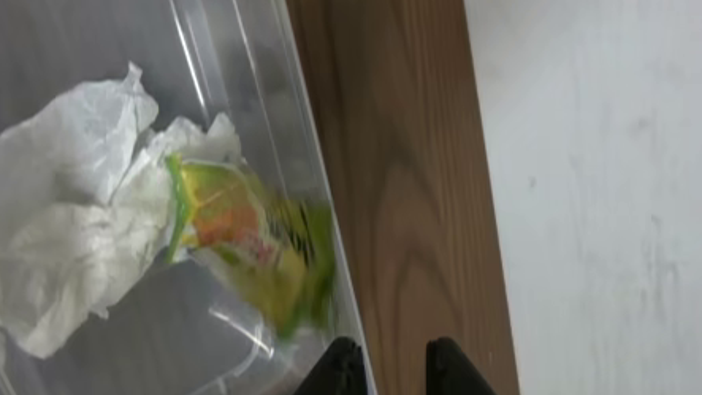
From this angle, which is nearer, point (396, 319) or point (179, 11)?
point (179, 11)

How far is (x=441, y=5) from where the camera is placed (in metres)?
0.389

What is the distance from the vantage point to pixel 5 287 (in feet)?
0.683

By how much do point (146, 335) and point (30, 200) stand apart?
4.02 inches

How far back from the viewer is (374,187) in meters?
0.377

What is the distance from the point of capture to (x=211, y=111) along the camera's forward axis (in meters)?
0.293

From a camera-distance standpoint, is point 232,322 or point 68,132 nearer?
point 68,132

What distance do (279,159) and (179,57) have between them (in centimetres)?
8.3

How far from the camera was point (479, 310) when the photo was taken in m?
0.473

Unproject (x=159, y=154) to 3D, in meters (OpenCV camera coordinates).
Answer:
(-0.090, -0.020, 0.248)

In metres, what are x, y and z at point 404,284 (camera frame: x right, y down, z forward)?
(0.044, 0.069, 0.412)

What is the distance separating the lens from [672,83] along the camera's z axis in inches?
11.74

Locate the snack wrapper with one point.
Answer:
[251, 238]

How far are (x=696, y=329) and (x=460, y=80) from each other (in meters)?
0.253

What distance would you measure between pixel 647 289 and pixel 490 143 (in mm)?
165

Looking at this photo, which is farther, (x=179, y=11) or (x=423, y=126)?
(x=423, y=126)

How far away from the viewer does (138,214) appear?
246 millimetres

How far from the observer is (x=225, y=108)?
0.298m
